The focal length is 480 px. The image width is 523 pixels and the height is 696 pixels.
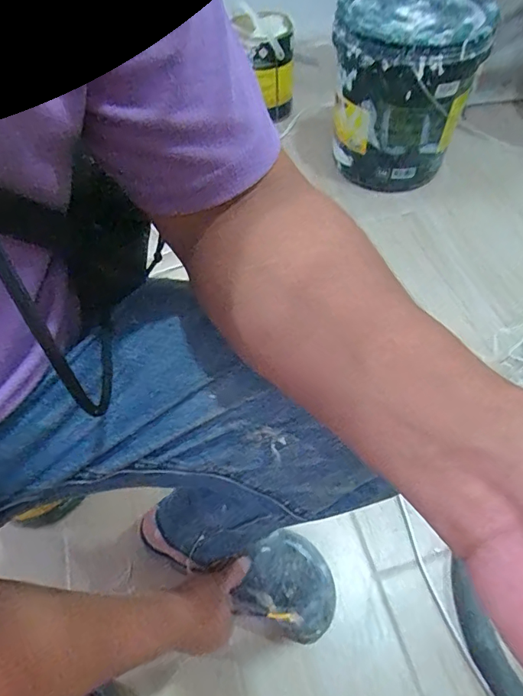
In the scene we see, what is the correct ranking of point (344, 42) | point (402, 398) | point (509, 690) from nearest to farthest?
point (402, 398) < point (509, 690) < point (344, 42)

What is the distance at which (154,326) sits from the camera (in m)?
0.354

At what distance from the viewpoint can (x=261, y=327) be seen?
25.3 cm

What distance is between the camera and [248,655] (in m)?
0.598

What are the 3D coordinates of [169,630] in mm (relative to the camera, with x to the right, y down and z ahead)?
(-81, 250, 427)

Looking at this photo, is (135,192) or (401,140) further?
(401,140)

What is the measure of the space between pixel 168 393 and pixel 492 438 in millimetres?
223

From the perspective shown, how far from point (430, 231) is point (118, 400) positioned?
3.165ft

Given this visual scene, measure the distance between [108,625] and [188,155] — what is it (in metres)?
0.345

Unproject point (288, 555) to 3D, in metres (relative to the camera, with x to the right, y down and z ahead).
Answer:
(0.036, 0.270, 0.629)

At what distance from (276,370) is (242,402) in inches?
2.52

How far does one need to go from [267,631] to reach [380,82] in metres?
0.932

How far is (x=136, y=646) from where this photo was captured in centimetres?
37.8

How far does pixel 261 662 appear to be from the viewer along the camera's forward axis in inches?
23.42

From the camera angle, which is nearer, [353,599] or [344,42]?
[353,599]

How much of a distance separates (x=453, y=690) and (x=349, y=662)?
126mm

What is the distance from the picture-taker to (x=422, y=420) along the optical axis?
0.179 m

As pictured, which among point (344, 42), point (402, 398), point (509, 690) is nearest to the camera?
point (402, 398)

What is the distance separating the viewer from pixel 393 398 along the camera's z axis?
0.626ft

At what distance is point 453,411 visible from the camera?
6.87 inches

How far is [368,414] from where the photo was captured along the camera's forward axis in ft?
0.653

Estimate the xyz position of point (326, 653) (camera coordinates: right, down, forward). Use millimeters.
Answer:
(81, 382, 602)
